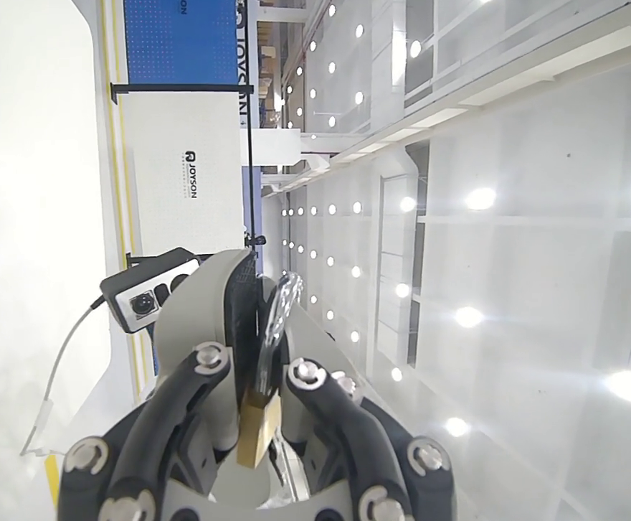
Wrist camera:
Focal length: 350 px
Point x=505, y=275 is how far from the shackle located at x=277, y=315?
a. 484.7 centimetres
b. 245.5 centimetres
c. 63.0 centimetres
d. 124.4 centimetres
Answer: a.
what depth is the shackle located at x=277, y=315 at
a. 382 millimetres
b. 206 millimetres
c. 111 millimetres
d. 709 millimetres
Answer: c.
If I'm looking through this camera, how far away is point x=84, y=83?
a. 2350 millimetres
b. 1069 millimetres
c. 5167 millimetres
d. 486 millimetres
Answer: d.
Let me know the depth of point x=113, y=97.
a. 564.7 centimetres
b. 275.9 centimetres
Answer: b.
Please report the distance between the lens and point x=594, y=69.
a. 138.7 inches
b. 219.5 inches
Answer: a.
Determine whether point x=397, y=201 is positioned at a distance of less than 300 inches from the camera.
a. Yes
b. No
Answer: a.
